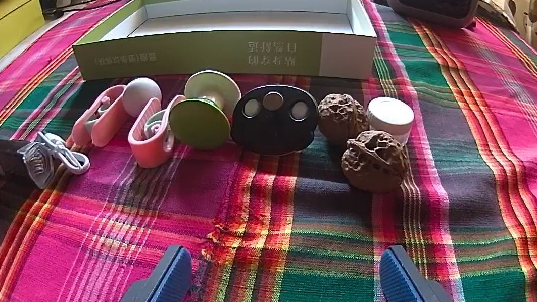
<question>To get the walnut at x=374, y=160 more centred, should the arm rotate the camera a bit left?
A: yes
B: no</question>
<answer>B</answer>
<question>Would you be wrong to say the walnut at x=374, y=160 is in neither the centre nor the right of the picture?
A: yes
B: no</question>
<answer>A</answer>
